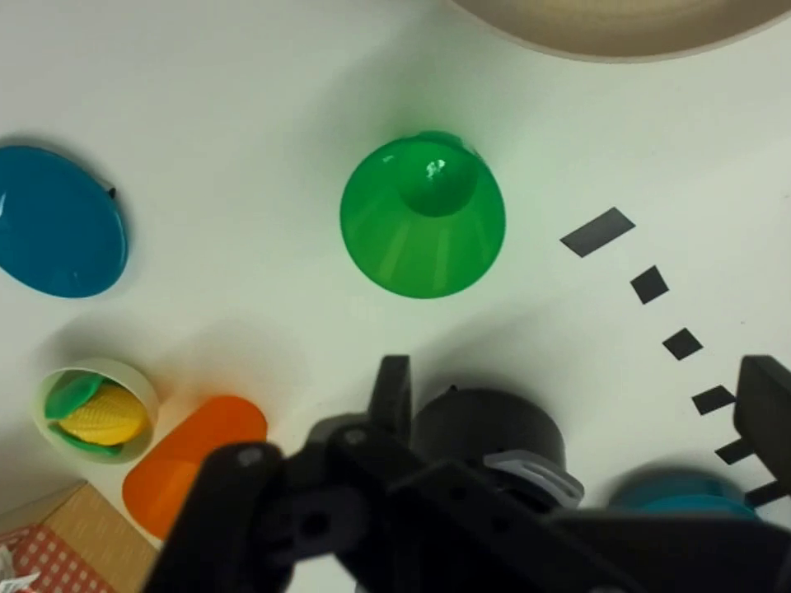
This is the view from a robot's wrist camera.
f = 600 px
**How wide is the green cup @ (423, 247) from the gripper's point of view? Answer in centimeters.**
roughly 8.5cm

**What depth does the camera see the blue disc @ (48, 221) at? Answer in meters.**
roughly 0.364m

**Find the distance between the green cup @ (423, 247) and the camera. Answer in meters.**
roughly 0.314m

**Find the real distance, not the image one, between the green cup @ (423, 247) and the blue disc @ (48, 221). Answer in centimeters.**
roughly 23.5cm

